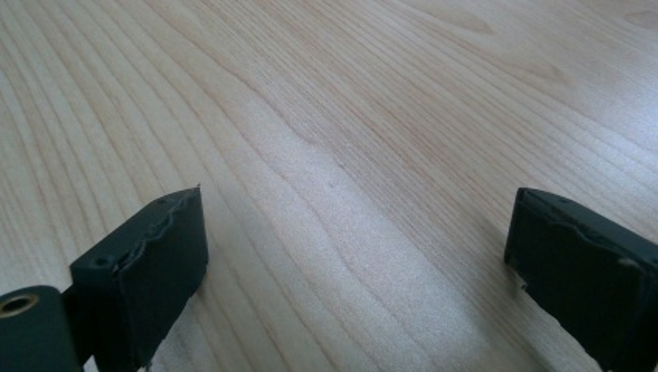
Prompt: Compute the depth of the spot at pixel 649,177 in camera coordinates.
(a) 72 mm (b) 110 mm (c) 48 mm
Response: b

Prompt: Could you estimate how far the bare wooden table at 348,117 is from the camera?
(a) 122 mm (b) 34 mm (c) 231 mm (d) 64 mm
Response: a

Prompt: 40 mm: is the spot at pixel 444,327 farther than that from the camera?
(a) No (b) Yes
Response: b

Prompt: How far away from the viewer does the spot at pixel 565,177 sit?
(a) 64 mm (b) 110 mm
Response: b

